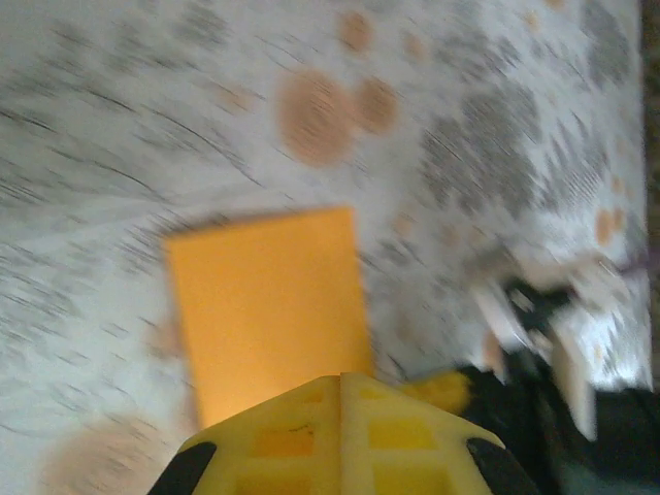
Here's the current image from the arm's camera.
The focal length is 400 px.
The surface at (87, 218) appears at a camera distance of 14.2 cm.
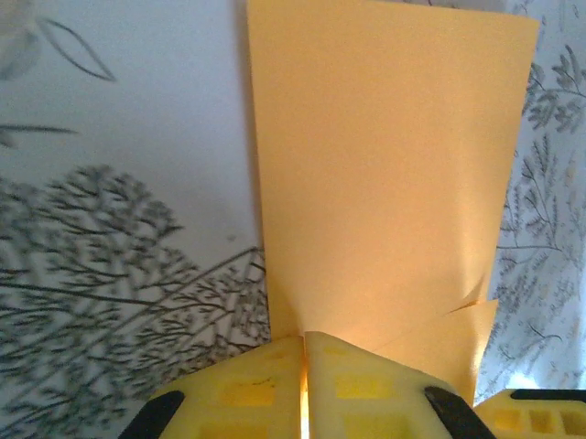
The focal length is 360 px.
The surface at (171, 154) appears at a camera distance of 6.4 cm.
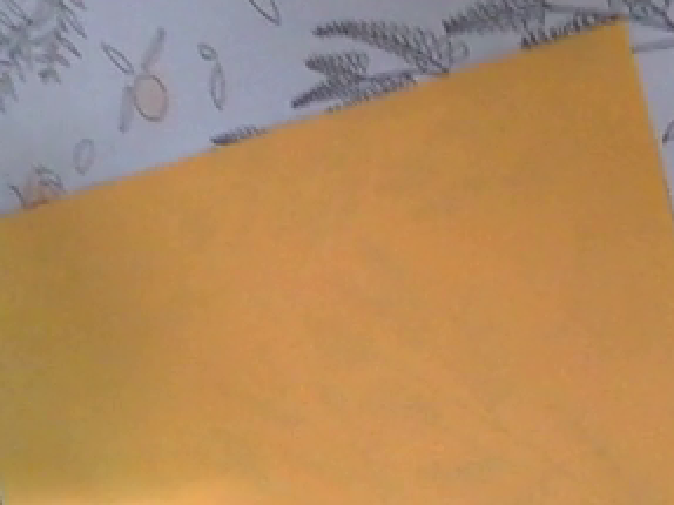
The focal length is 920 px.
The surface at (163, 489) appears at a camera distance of 21.0 cm.
